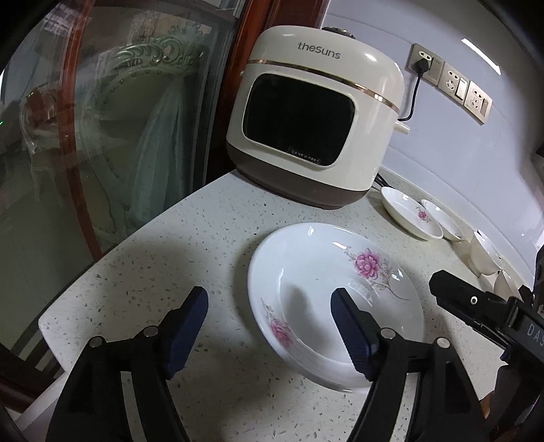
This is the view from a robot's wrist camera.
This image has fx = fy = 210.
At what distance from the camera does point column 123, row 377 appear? It's about 6.9 centimetres away.
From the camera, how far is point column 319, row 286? About 14.9 centimetres from the camera.
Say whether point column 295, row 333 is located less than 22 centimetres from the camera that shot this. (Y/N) Y
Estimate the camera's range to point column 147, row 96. Roughly 32.5 centimetres from the viewpoint.
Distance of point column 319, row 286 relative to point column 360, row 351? Straight line: 8.2 centimetres.
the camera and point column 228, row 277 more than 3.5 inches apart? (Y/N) Y
